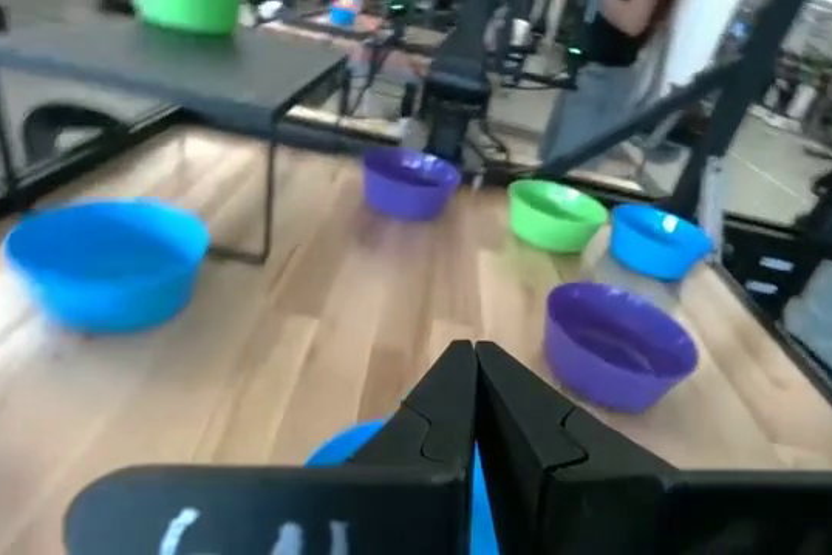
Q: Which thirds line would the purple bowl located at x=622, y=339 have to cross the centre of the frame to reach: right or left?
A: Left
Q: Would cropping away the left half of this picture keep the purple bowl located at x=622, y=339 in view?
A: Yes
